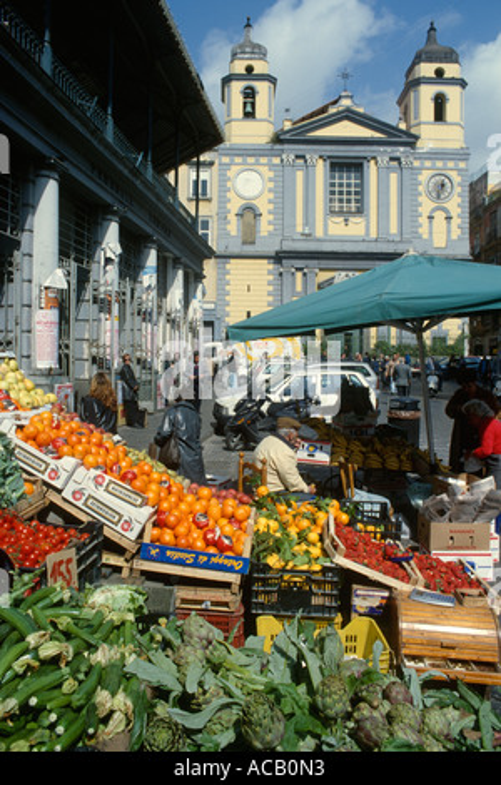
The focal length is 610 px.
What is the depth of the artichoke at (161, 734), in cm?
248.6
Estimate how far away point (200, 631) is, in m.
3.07
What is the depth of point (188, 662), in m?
2.87
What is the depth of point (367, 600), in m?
4.29
